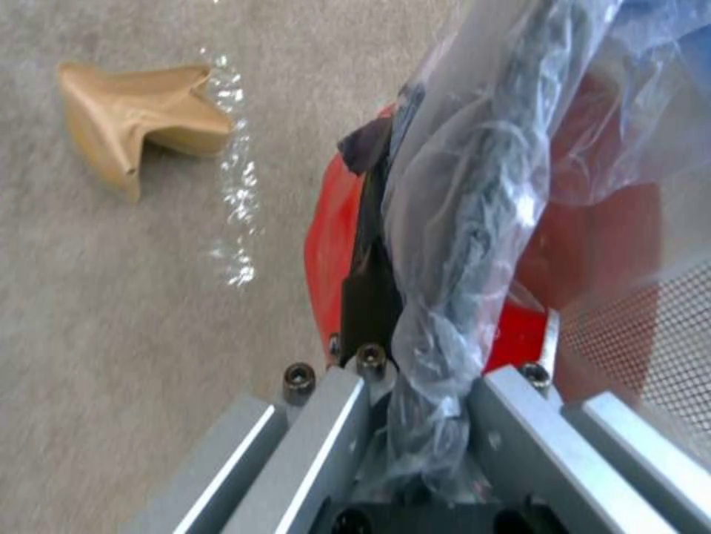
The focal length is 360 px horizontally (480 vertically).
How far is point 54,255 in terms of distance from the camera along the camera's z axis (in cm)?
32.9

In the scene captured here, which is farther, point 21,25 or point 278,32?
point 278,32

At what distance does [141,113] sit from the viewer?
0.337m

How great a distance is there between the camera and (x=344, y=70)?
526 millimetres

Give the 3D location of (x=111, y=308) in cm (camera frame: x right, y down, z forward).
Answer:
(-23.1, 2.9, 34.1)

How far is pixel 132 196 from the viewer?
0.361 metres

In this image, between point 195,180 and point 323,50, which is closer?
point 195,180

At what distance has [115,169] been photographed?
318 millimetres

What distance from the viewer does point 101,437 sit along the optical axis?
0.318 metres

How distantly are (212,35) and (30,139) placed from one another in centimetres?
20.7

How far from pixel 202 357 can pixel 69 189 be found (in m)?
0.174

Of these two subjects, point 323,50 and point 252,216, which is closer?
point 252,216

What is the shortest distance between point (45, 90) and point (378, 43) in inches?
16.71

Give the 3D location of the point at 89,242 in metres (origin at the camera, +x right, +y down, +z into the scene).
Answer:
(-0.255, -0.018, 0.344)

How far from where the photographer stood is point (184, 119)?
354 millimetres

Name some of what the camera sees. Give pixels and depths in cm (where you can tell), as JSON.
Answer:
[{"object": "bunched clear bag", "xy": [452, 297]}, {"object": "tan folded scrap", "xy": [133, 123], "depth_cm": 32.8}]

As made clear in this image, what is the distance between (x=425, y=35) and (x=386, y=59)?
106 mm

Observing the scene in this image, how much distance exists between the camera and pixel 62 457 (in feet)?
0.998
